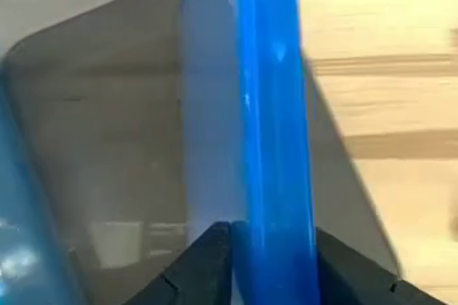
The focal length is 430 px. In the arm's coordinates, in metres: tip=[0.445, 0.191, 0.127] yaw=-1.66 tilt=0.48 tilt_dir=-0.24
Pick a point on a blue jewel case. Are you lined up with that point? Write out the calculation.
Blue jewel case: at (265, 115)
Going straight down, the gripper lands at: (271, 246)
Error right in the picture ≈ -0.004 m
Error up in the picture ≈ 0.028 m
Picture right, in the arm's axes = (cos(yaw), sin(yaw)) = (cos(-1.66), sin(-1.66)) = (-0.089, -0.996)
Picture up, in the arm's axes = (-sin(yaw), cos(yaw)) = (0.996, -0.089)
Move = error right × picture right + error up × picture up = -0.004 × (-0.089, -0.996) + 0.028 × (0.996, -0.089) = (0.028, 0.001) m
New position = tip + move = (0.445, 0.191) + (0.028, 0.001) = (0.473, 0.192) m
Length of the move = √(0.028² + 0.001²) = 0.028 m
Lined up (within 0.02 m)? 0.028 ≥ 0.02, so no
